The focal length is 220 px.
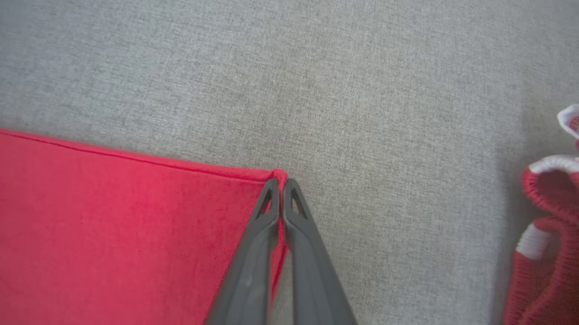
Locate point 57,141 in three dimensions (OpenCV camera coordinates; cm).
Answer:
(-10.9, -1.0, 10.1)

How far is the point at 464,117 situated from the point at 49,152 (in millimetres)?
216

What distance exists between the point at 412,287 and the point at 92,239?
151 millimetres

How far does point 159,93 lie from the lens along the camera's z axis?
0.366ft

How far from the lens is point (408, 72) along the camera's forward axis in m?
0.13

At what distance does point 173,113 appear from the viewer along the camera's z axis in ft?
0.36

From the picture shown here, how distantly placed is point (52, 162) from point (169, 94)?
0.06 m

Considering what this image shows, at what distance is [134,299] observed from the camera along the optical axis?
9.4cm

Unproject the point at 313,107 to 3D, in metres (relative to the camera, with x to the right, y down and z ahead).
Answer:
(0.013, -0.029, 0.117)

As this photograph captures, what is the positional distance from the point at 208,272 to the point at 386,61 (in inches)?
5.68

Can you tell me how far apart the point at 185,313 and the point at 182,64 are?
11.9 cm

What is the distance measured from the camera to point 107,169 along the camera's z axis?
3.96 inches

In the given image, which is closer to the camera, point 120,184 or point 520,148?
point 120,184

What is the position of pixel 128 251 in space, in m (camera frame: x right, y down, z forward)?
(-0.070, 0.040, 0.096)

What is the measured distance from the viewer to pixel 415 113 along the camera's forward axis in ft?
0.40

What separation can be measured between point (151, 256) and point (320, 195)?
81 mm

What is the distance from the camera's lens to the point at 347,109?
119mm

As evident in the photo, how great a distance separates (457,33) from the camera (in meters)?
0.14

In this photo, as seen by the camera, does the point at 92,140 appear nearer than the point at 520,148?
Yes

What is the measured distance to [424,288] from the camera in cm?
10.8
